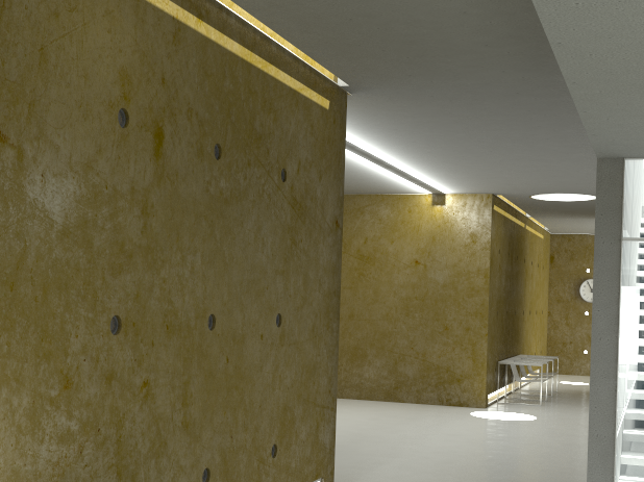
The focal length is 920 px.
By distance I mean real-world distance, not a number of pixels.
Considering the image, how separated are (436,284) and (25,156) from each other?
1091 cm

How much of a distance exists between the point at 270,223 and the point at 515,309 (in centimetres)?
1116

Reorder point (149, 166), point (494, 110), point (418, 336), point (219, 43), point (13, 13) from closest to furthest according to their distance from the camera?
point (13, 13) < point (149, 166) < point (219, 43) < point (494, 110) < point (418, 336)

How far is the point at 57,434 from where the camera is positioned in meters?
4.06

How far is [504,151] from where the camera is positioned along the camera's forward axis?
10199mm

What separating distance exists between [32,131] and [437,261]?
10866mm

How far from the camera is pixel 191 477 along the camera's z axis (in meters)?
5.19

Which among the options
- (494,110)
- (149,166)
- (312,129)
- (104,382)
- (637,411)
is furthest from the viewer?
(494,110)

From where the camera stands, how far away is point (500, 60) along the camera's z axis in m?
6.43

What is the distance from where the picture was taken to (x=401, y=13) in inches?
215

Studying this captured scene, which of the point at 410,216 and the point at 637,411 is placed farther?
the point at 410,216

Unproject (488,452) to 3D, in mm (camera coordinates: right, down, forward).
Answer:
(1796, 2287, 9821)

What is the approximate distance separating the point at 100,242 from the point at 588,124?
9.57 feet

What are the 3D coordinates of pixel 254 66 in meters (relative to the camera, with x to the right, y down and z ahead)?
(-0.42, -1.11, 5.95)

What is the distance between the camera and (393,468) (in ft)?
28.6

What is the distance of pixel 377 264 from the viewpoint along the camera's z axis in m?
14.7

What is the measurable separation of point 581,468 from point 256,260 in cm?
472

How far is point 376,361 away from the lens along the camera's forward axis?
14560 mm

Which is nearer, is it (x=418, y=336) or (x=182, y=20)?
(x=182, y=20)

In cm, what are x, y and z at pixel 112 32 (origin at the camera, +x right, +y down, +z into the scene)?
(-98, -98, 445)

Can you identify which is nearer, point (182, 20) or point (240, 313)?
point (182, 20)

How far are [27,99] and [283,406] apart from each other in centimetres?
324

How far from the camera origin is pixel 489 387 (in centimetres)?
1421
